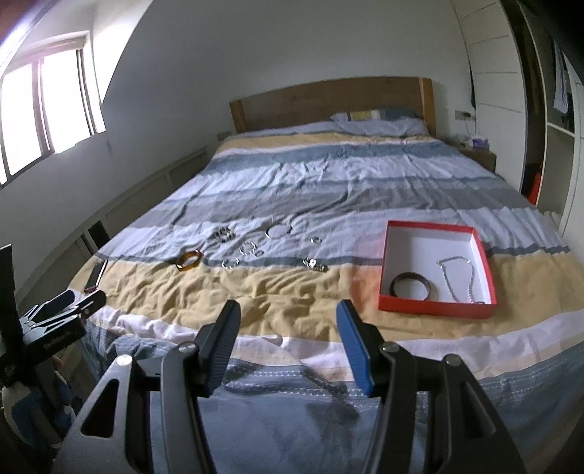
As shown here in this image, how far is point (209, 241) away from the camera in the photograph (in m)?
0.59

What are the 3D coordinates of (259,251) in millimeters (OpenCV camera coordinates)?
(-68, 14, 513)

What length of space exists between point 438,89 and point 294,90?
1314 millimetres

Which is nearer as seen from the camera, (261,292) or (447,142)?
(261,292)

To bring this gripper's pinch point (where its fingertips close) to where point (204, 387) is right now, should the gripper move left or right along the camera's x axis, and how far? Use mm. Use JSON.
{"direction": "left", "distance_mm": 30}

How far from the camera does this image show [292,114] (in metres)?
1.74

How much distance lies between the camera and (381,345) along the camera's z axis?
78 mm

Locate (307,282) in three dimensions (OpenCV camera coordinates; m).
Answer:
(0.032, 0.066, 0.393)

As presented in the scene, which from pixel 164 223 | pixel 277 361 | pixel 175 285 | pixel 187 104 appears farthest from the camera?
pixel 187 104

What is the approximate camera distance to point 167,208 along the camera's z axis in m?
0.92

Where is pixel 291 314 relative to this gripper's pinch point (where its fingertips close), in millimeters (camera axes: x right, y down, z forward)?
(3, 72, 212)

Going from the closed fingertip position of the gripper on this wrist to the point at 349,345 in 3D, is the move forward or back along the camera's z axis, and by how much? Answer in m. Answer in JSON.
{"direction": "back", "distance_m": 0.035}

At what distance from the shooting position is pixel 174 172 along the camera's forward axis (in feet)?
5.90

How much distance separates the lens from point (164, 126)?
1.59m

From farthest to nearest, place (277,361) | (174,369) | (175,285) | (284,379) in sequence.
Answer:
(175,285) → (277,361) → (284,379) → (174,369)

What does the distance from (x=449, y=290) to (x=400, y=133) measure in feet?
4.75

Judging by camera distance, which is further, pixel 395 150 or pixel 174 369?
pixel 395 150

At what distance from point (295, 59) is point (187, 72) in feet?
3.87

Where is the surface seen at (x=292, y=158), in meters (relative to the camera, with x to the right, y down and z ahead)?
(0.018, -0.491, 1.189)

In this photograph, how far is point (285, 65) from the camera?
1.51 metres

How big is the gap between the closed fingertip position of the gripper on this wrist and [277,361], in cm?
18.3

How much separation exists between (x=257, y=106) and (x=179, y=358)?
2181 millimetres

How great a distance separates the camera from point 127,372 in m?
0.06

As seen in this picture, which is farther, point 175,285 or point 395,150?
point 395,150

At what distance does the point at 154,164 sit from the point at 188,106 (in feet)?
2.63

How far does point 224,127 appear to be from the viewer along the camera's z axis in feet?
6.59

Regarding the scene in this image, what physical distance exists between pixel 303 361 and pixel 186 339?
20.3cm
